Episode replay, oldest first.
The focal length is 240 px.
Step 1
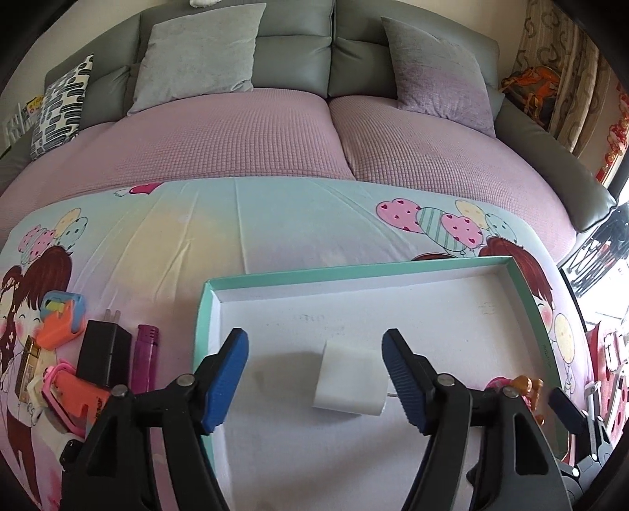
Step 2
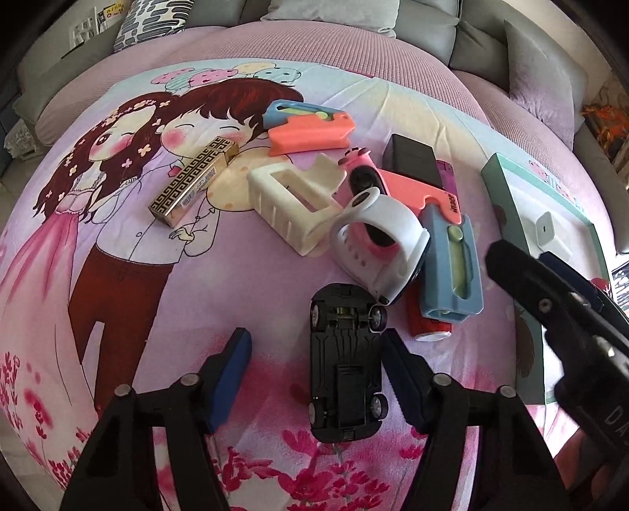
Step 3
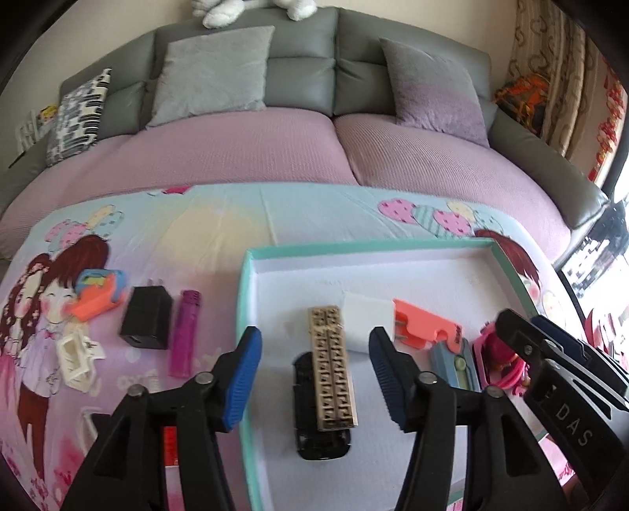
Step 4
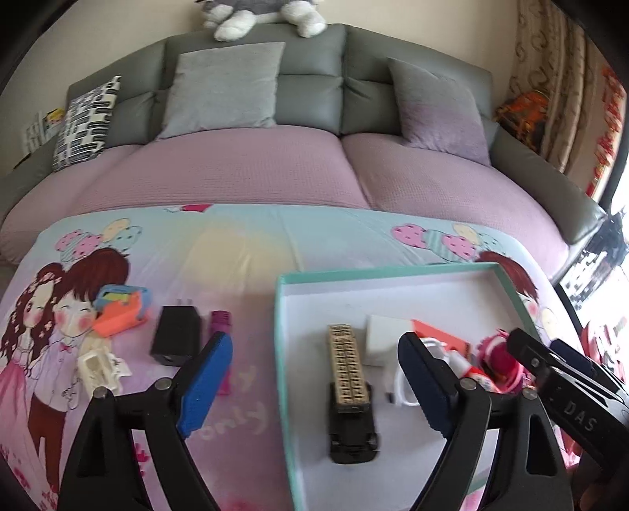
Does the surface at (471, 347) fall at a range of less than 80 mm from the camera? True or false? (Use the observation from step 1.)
false
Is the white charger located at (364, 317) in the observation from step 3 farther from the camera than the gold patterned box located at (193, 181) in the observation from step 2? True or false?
true
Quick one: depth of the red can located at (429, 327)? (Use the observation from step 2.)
115 mm
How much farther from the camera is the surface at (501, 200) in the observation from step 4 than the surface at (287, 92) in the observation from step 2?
290 mm
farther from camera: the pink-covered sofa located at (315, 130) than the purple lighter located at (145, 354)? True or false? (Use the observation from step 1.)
true
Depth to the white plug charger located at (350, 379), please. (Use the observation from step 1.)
126 mm
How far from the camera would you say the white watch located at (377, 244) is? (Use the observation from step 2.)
119 mm
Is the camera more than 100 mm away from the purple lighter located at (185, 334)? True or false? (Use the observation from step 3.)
true
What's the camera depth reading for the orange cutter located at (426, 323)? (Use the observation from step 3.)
176 mm
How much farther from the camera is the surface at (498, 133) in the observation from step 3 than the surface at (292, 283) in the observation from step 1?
517 mm
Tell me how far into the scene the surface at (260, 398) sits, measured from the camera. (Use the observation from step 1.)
139 mm
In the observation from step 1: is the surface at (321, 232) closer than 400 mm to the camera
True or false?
true
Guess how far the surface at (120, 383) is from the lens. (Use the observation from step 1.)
119 mm
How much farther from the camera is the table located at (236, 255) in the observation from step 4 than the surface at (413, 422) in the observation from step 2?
204 mm
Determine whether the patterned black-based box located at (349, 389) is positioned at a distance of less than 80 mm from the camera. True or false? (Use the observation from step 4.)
false
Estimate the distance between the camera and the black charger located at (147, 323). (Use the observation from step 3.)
159 mm
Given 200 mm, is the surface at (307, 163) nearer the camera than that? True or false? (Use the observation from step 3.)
false
